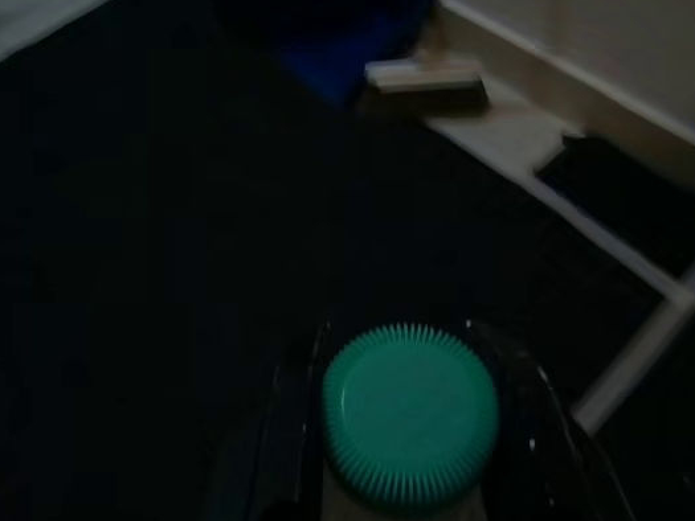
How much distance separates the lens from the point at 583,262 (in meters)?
0.847

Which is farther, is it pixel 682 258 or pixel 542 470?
pixel 682 258

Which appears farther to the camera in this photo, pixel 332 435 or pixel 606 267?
pixel 606 267

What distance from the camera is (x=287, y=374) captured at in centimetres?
8.6

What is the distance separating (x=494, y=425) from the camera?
7.7 centimetres

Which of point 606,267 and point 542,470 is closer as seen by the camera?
point 542,470

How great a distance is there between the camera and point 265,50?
1182 mm

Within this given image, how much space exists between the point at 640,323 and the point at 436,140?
47.4 cm

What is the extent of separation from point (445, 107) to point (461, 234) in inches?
11.08

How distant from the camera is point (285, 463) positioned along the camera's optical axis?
7.0cm

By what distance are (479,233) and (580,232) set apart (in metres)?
0.166

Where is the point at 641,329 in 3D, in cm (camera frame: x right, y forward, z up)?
(43.9, 77.9, -10.4)

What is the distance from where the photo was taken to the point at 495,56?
104.5 cm

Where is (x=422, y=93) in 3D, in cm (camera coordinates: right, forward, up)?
(14.1, 101.0, 31.2)

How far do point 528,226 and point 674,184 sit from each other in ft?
0.890

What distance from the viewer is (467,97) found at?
1.019 meters

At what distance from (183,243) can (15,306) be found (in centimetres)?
29.0

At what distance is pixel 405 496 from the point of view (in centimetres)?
7.6

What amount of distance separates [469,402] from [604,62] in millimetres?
965

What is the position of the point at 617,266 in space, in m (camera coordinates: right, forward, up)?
(0.430, 0.837, -0.010)

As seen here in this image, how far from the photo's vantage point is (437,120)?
1030mm
